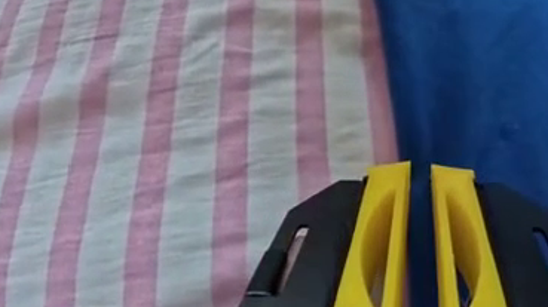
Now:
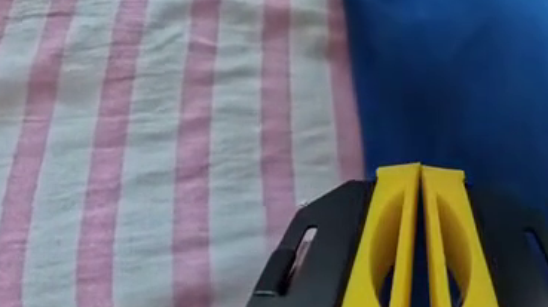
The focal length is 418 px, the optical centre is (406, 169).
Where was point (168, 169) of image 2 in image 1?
[209, 171]
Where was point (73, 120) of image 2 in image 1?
[122, 131]
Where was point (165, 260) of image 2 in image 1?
[205, 255]
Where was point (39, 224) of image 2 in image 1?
[91, 226]
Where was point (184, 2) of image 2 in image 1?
[220, 14]
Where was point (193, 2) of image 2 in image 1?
[228, 13]
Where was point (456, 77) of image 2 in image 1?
[494, 65]
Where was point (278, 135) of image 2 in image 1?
[313, 133]
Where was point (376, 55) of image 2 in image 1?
[409, 49]
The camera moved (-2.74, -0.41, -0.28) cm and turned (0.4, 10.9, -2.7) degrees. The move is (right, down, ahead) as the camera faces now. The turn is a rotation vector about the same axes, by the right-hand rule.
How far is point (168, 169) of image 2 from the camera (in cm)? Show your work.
Same point in image 1: (209, 171)
Lens distortion: too large to triangulate
Depth ≈ 20.5 cm
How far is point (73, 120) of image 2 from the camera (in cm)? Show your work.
Same point in image 1: (122, 131)
Lens distortion: too large to triangulate
Depth ≈ 18.9 cm
